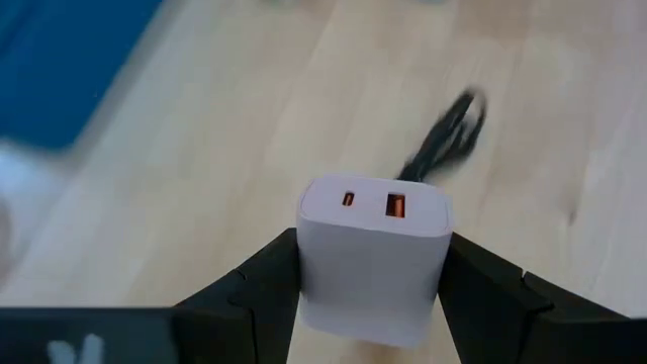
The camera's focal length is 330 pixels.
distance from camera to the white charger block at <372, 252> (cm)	8.5
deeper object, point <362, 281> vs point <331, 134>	point <331, 134>
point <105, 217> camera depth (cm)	23.0
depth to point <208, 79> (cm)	26.1
